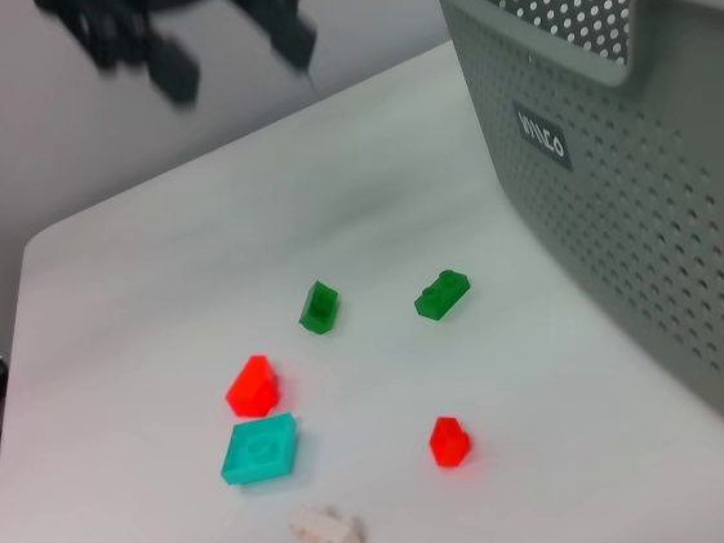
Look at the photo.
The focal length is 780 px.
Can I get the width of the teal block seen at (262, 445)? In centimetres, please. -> Side to side, the width of the teal block seen at (262, 445) is about 3.4 centimetres.
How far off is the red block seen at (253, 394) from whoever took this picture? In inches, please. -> The distance between the lens and the red block seen at (253, 394) is 16.4 inches.
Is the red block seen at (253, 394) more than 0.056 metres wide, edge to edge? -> no
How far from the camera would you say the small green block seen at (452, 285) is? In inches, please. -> The z-distance from the camera to the small green block seen at (452, 285) is 17.5 inches.
